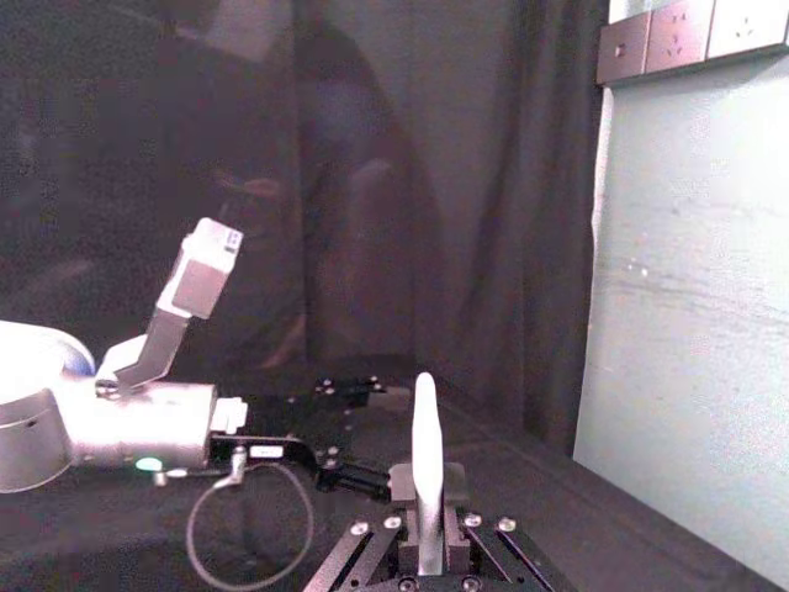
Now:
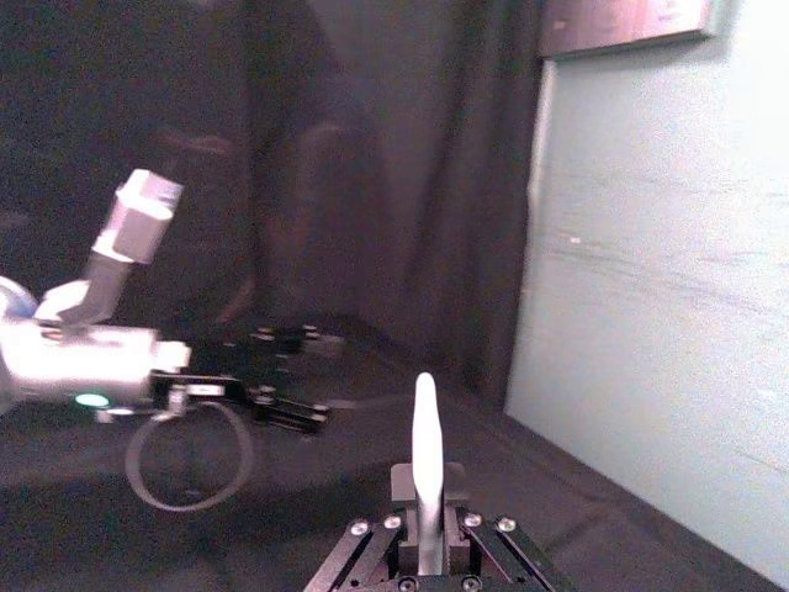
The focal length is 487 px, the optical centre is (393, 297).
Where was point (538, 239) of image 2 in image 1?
[601, 272]
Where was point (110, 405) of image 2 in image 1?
[168, 467]
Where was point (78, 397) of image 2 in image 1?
[136, 462]
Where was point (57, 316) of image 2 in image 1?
[114, 375]
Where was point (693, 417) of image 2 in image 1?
out of view
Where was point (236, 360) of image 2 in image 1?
[296, 417]
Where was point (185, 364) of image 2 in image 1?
[244, 423]
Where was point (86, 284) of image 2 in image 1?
[145, 340]
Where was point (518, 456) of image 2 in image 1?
[608, 521]
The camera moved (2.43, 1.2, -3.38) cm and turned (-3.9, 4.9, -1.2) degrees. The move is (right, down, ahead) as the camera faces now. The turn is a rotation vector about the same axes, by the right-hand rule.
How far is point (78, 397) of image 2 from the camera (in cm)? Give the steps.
Match in image 1: (136, 462)
Lens distortion: small
With the camera's turn undone = (136, 462) rotated by (3.9, -4.9, 1.2) degrees = (83, 427)
Disparity in y = 427 - 397 = 30 px
Pixels from centre = 427 - 297 = 130 px
Depth = (focal length * move down - pixels from centre * move ahead) / disparity = (487 * 1.2 - 130 * (-3.38)) / 30 = (584.4 - (-439.4)) / 30 = 1023.8 / 30 = 34.1 cm
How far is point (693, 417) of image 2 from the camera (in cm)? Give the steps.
Match in image 1: out of view, so can't triangulate
Depth ~ 70.2 cm
